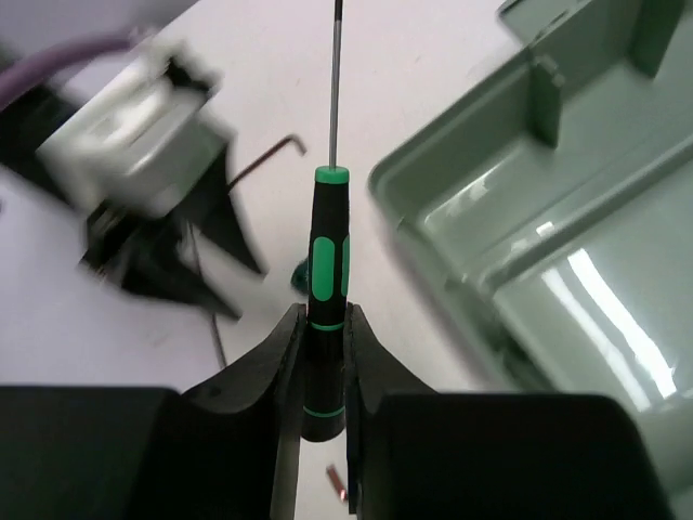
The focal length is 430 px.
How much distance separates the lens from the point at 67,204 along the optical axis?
0.711ft

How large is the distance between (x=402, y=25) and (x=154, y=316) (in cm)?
46.7

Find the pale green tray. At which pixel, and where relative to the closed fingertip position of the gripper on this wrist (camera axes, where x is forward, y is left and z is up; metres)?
(433, 206), offset (0.277, -0.094, 0.077)

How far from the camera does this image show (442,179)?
0.401 m

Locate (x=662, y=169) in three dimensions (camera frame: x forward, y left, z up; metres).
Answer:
(0.352, -0.265, 0.081)

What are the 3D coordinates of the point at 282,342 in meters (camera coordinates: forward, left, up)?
(0.105, 0.016, -0.019)

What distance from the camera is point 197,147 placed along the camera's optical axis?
0.177 metres

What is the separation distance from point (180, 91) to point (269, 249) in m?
0.338

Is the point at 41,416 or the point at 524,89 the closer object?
the point at 41,416

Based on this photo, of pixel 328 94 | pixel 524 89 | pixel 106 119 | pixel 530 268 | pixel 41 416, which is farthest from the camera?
pixel 328 94

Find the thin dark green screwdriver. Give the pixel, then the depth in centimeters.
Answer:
(328, 244), 12.4 centimeters

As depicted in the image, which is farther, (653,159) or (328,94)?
(328,94)

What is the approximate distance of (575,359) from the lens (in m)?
0.354

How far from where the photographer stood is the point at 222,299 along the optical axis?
0.901 ft

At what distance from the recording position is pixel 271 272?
0.488 meters

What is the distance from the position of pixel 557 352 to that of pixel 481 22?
35.3 centimetres

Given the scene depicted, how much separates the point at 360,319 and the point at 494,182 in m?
0.329

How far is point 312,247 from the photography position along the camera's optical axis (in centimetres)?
12.7

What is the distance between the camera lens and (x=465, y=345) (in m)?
0.390
